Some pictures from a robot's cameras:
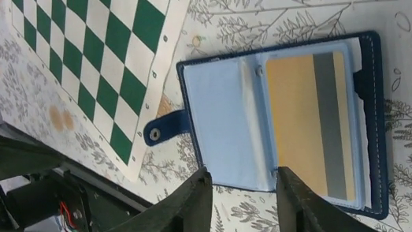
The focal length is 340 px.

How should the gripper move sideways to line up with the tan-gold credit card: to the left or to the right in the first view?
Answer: right
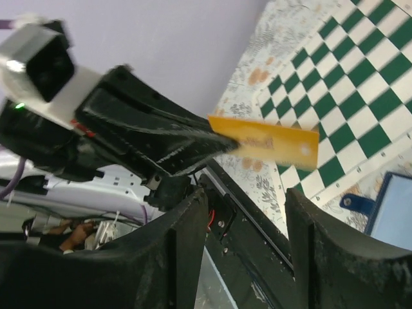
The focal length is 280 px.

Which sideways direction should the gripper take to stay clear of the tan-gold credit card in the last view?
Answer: left
